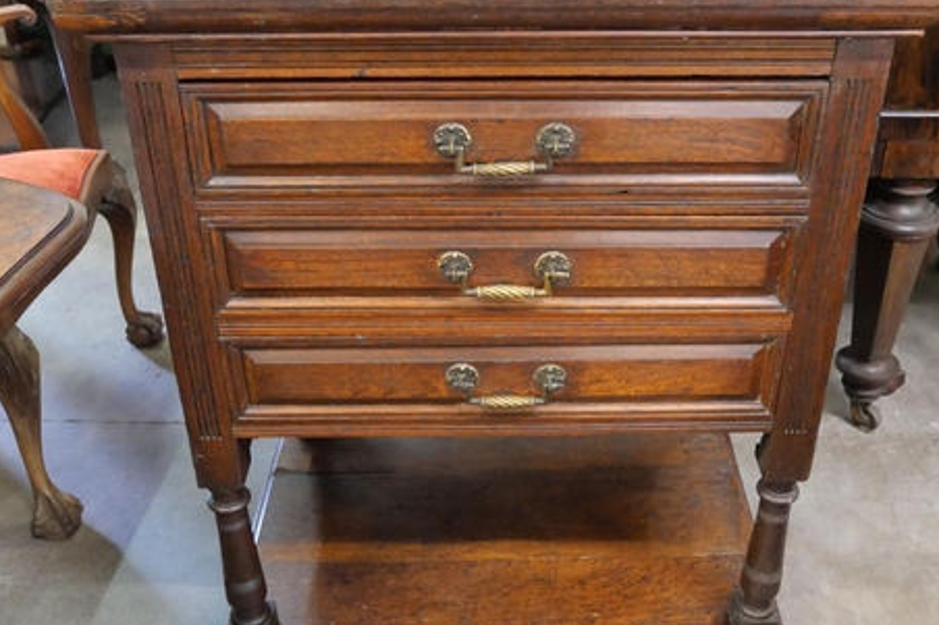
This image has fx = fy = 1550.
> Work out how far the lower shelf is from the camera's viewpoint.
about 1.9 metres
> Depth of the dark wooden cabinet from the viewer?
about 1.5 metres
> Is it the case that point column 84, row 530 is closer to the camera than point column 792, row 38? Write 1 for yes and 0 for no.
0
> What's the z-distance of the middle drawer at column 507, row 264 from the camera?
about 1.5 metres
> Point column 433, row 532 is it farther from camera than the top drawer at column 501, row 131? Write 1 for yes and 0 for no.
1
